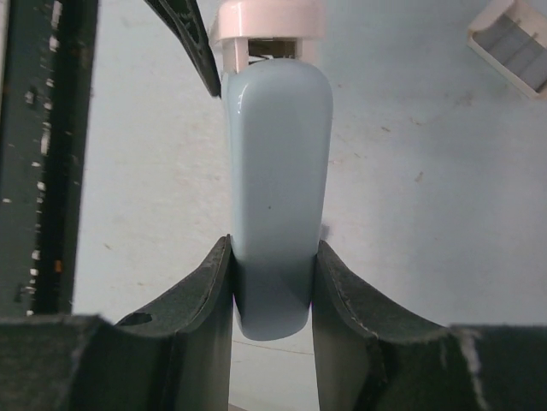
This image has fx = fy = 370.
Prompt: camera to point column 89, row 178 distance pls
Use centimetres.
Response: Approx. 28.1 cm.

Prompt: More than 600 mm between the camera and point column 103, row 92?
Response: No.

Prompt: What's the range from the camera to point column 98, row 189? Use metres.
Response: Approx. 0.279 m.

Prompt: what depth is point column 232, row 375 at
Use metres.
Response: Approx. 0.256 m.

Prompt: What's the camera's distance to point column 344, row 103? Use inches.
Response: Approx. 9.6 in.

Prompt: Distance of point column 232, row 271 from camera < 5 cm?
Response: No.

